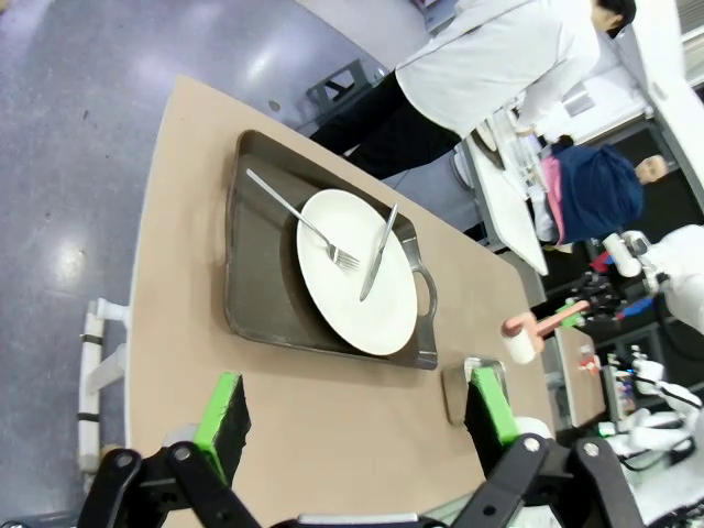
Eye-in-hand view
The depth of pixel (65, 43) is 44 in.
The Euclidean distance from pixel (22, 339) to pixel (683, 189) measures 199 in.
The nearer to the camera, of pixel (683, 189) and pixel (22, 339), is pixel (22, 339).
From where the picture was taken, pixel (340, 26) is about 116 in away.
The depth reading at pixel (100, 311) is 38 in.
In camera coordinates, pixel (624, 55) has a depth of 139 in.
